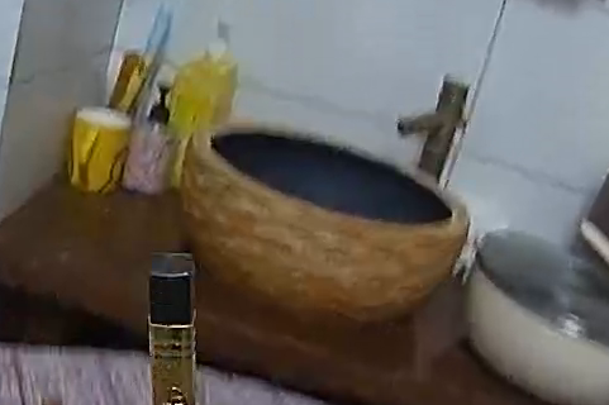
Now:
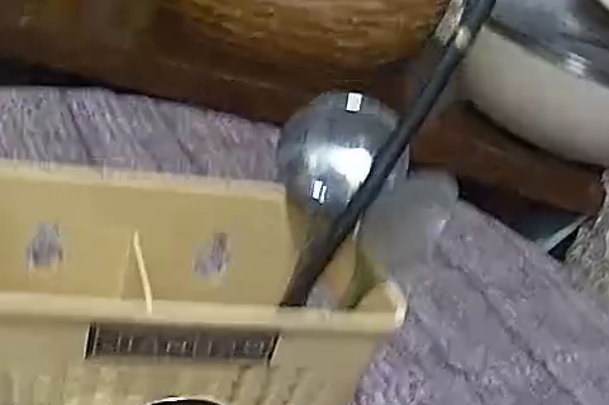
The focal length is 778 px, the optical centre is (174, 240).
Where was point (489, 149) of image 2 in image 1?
[487, 399]
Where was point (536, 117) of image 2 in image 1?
[533, 370]
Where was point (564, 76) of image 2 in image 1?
[561, 338]
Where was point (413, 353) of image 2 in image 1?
out of view
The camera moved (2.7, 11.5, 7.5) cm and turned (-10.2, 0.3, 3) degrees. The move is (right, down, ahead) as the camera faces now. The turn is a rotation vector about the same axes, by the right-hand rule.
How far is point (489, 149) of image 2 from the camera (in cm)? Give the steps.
In image 1: (487, 399)
Lens distortion: too large to triangulate
Depth by eye ≈ 78.3 cm
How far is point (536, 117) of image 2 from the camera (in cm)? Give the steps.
In image 1: (533, 370)
Lens distortion: too large to triangulate
Depth by eye ≈ 76.3 cm
